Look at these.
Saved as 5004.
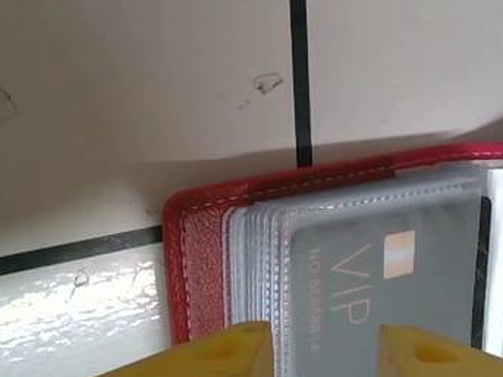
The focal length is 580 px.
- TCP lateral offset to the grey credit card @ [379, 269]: 13 mm right
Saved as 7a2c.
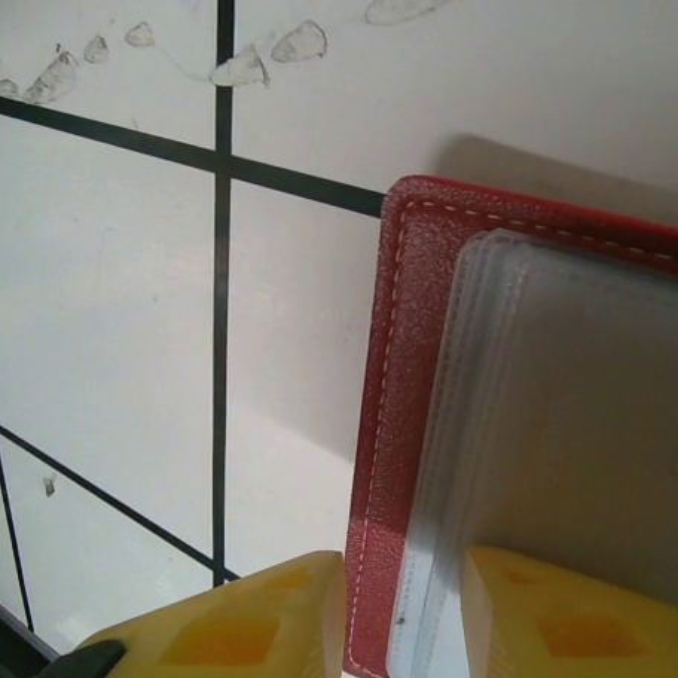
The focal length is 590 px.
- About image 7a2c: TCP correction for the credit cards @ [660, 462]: 30 mm right, then 30 mm up
